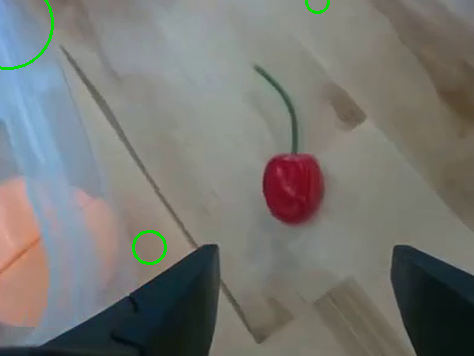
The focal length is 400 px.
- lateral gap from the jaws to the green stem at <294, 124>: 0.004 m left
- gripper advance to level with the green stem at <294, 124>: 0.066 m
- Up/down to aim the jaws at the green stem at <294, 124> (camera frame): up
